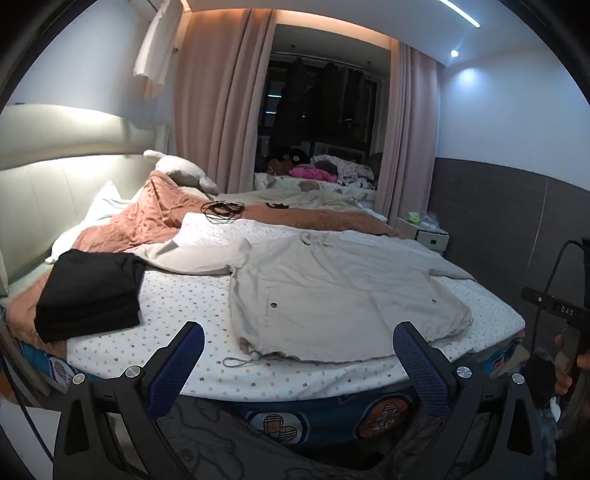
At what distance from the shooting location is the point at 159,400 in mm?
60

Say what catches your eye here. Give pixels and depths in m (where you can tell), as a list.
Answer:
- rust-orange quilt (148, 222): 0.938 m
- large beige zip-front jacket (332, 295): 0.556 m
- bed (177, 307): 0.457 m
- folded black garment (89, 292)
- hem drawstring (240, 361): 0.351 m

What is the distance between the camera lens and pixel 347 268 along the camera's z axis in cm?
77.6

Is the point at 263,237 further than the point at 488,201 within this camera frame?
No

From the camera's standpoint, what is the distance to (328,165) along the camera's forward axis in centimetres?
211.7

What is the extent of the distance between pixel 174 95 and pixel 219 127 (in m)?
0.600

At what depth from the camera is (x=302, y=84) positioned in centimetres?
179.0

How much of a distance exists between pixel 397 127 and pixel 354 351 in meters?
2.075

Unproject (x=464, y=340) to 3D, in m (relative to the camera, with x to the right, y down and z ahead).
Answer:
(0.423, 0.210, 0.429)

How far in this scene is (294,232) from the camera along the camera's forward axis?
107.2 centimetres

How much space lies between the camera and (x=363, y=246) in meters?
1.011

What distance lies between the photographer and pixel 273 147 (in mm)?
2378

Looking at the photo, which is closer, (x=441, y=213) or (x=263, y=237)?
(x=263, y=237)

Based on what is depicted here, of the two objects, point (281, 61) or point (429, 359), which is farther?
point (281, 61)

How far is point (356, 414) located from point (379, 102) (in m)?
3.361

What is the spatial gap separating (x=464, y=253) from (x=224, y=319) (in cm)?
201.9

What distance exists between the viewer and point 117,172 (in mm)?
995

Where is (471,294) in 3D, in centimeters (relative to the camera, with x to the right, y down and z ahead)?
(65.9, 14.3, 66.3)
